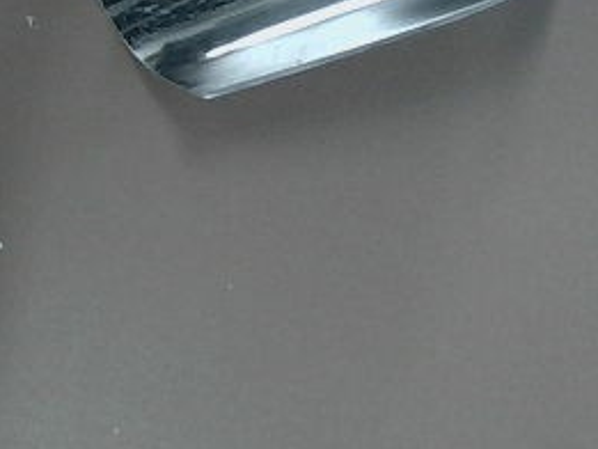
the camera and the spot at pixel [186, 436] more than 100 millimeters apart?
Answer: yes
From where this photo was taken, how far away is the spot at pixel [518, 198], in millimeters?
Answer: 307 millimeters
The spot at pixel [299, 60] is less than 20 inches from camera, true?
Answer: yes
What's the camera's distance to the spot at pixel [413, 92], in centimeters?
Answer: 29.9 centimeters
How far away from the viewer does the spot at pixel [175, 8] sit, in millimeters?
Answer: 279 millimeters
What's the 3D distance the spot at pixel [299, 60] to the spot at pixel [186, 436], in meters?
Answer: 0.111 meters
